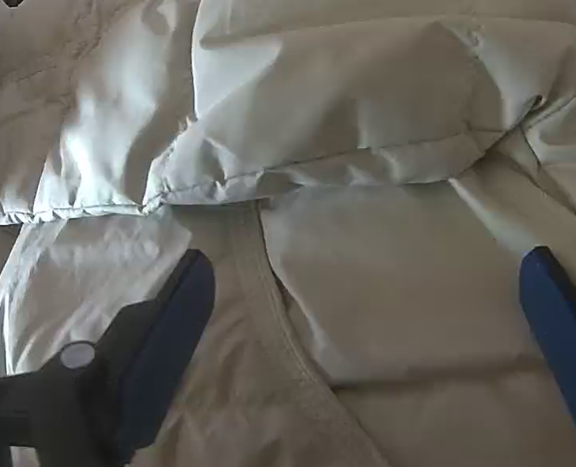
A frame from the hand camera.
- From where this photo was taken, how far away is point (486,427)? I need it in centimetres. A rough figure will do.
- approx. 11 cm
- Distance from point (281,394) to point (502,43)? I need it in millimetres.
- approx. 112 mm
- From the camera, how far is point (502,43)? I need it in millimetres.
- approx. 112 mm
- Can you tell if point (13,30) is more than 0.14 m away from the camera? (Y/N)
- Y
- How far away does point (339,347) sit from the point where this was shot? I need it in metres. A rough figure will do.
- approx. 0.13 m
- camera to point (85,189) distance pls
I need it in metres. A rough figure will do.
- approx. 0.17 m
